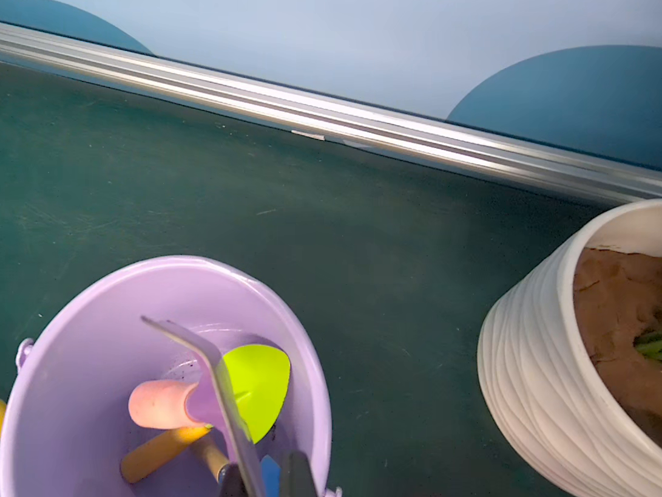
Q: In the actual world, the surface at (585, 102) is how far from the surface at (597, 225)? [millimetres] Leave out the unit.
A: 169
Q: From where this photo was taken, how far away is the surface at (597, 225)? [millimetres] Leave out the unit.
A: 355
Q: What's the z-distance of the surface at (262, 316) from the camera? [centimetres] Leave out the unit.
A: 30.6
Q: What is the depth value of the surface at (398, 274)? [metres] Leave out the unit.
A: 0.517
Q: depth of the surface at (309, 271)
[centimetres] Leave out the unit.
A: 50.3
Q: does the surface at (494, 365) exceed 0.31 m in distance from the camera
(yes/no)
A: Yes.
